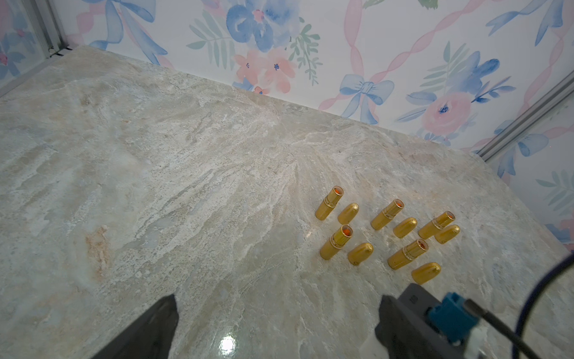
Out of the spot at column 179, row 6 and the spot at column 345, row 51, the one further from the camera is the spot at column 345, row 51.
The distance between the lens and the loose cap @ column 405, row 227 is 14.2 inches.
The depth of the spot at column 375, row 284 is 11.7 inches.
Measured in 3D, the distance from the loose cap @ column 405, row 227 to the spot at column 345, row 51 is 15.1 inches.
The spot at column 34, row 222 lies at roughly 8.2 inches from the camera.
Measured in 3D, the distance from the spot at column 79, row 11 to the spot at column 110, row 313 is 21.0 inches.
The spot at column 325, row 157 is at a depth of 17.6 inches.
